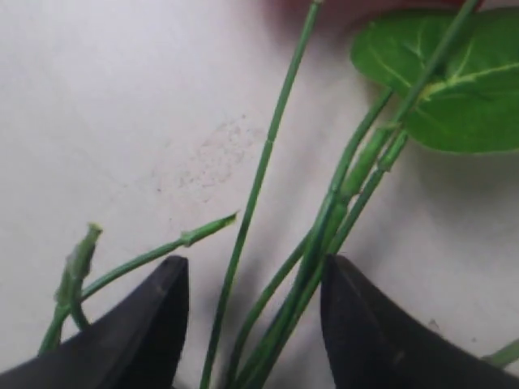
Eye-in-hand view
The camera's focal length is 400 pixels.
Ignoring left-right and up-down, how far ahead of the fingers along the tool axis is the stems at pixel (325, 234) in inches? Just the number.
0.9
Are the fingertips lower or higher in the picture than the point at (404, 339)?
higher
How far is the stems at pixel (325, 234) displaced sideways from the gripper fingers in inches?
1.0 right
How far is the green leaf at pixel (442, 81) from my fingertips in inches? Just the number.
3.0
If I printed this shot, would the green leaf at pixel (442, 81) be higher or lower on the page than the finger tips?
higher
